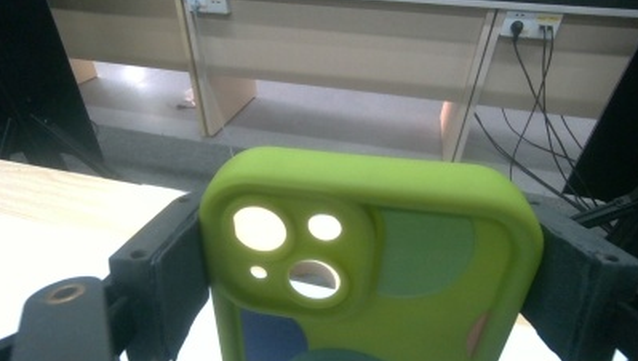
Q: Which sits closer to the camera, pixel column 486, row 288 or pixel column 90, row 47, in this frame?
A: pixel column 486, row 288
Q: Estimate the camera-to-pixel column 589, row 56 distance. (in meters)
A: 1.20
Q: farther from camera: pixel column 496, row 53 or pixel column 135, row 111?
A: pixel column 135, row 111
